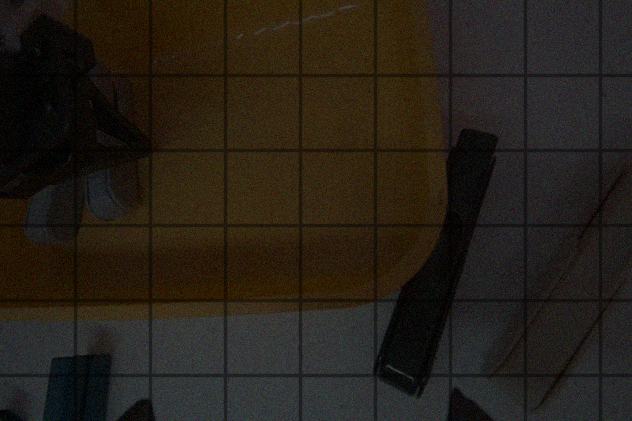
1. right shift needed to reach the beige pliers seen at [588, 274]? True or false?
True
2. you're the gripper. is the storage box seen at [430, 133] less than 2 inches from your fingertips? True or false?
False
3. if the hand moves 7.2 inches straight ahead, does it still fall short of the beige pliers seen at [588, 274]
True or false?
False
